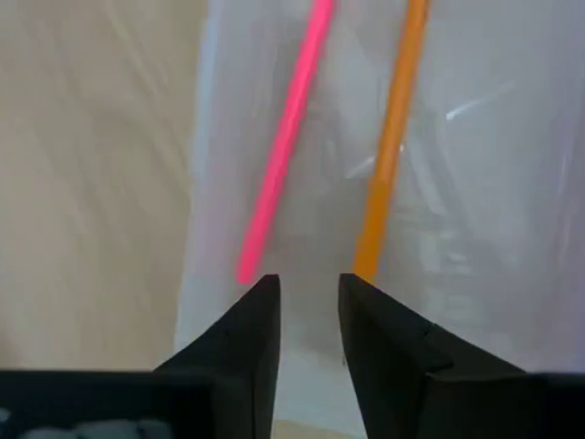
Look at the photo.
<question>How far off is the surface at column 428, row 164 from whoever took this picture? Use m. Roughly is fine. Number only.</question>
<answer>0.15</answer>
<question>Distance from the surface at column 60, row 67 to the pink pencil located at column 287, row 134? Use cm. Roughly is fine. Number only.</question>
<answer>10</answer>
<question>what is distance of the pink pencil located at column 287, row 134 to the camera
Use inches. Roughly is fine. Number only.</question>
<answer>6</answer>
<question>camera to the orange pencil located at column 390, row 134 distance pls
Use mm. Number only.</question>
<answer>151</answer>
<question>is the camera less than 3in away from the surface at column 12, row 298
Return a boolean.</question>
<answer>false</answer>
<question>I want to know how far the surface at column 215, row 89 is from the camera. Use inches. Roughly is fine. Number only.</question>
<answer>6</answer>
